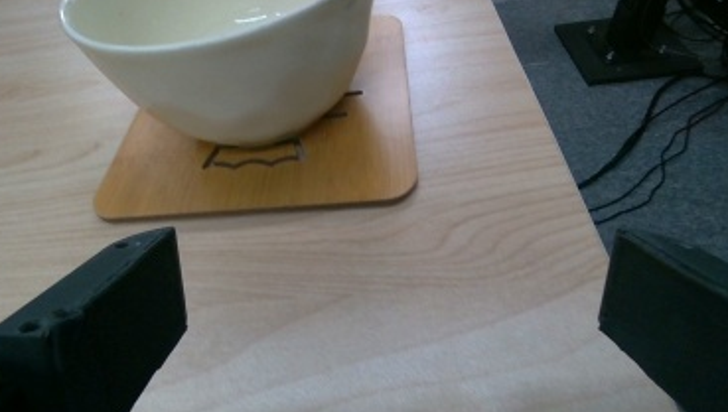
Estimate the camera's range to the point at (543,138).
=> 182 millimeters
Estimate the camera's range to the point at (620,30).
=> 1205 millimeters
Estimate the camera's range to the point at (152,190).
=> 184 millimeters
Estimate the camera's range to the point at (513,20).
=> 1441 millimeters
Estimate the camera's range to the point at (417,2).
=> 265 millimeters
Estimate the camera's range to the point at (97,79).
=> 254 millimeters
